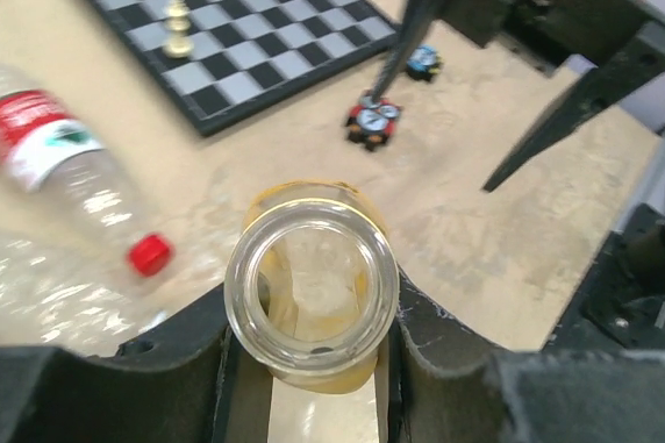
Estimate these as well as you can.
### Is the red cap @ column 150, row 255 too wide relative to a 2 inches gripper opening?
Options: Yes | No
No

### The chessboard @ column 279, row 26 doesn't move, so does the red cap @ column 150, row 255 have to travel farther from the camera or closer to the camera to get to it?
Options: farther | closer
farther

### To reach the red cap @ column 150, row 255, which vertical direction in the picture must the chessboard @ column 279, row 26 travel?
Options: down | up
down

